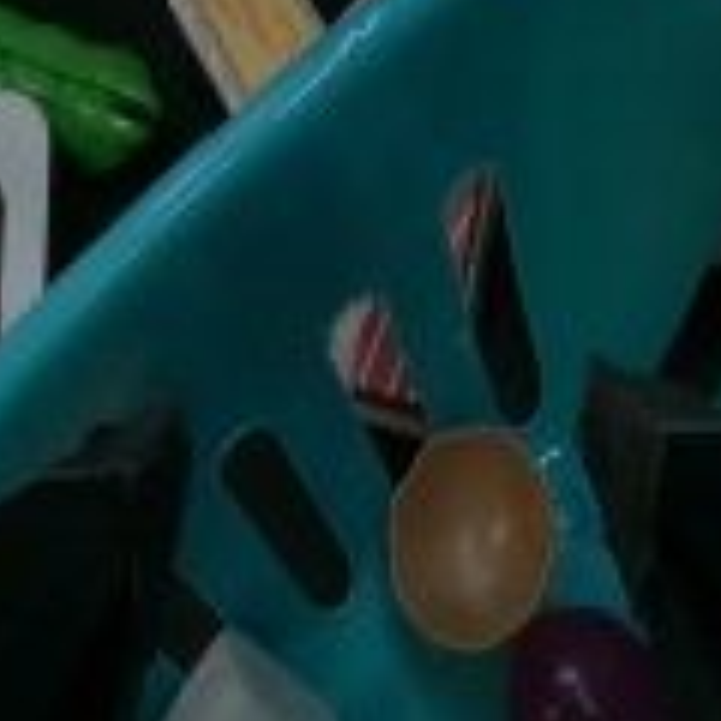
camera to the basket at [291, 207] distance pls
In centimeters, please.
Approx. 17.7 cm
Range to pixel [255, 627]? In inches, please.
Approx. 9.5 in
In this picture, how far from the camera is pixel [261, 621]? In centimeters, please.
Approx. 24.3 cm
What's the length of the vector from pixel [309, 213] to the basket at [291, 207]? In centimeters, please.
Approx. 0.5 cm
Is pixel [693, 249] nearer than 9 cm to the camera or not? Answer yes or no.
No
